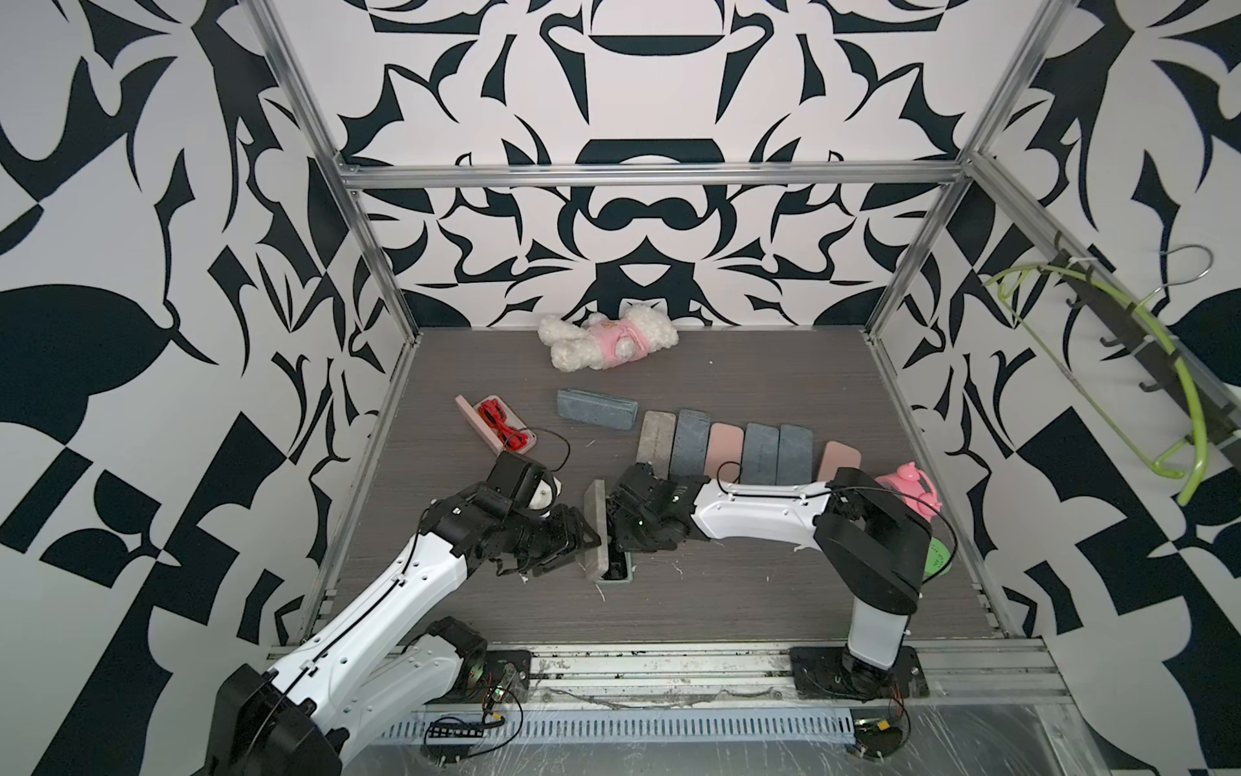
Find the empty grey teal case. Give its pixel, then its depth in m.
(588, 407), 0.999 m
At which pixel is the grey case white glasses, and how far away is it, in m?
(692, 425), 1.012 m
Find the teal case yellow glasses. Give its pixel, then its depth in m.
(657, 435), 0.995 m
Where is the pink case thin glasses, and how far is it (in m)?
(725, 440), 0.994 m
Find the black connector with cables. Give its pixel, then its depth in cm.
(441, 729), 73.5 cm
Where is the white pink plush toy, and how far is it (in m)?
(594, 344), 1.071 m
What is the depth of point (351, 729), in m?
0.467
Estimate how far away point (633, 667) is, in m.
0.770
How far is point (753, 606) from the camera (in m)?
0.824
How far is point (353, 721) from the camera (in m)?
0.476
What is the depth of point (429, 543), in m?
0.529
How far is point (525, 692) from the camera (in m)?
0.733
